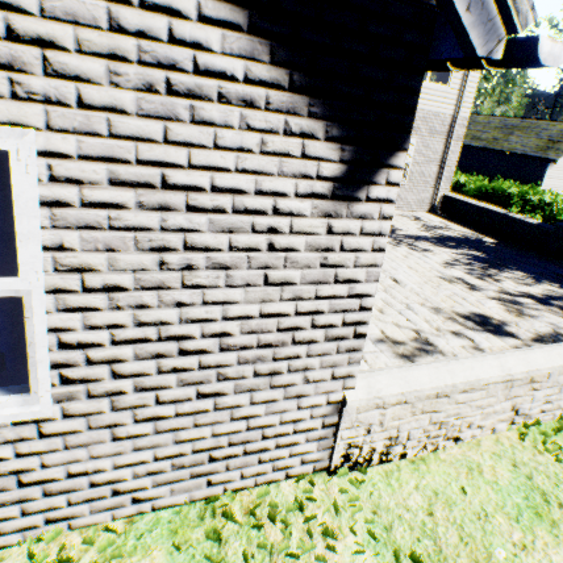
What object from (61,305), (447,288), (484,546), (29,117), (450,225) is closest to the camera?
(29,117)

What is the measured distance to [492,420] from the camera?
4248mm

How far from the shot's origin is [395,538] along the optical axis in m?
3.15

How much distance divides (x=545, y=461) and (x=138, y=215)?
14.2 ft

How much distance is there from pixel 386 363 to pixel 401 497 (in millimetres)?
2010

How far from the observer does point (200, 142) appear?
7.31 ft

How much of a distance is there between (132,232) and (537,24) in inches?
1835

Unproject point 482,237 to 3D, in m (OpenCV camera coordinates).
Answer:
(6.36, -1.41, 12.88)

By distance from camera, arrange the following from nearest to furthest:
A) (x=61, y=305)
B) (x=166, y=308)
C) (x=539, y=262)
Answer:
(x=61, y=305), (x=166, y=308), (x=539, y=262)

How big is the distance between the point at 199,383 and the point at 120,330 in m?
0.65

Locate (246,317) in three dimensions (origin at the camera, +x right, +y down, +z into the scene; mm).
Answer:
(-219, 229, 2768)

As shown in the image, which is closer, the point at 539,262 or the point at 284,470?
the point at 284,470

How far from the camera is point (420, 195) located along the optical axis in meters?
15.1

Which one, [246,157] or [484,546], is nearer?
[246,157]

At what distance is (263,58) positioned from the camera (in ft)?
7.09

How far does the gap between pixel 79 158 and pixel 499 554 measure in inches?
149

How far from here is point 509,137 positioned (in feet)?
88.3

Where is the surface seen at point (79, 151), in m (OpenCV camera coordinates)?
(-0.96, -0.63, 2.06)

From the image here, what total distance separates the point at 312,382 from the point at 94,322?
5.20 feet

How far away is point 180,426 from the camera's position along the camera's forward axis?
2.93 meters

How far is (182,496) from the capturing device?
126 inches

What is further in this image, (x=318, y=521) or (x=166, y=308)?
(x=318, y=521)

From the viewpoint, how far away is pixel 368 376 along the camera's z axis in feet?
11.6
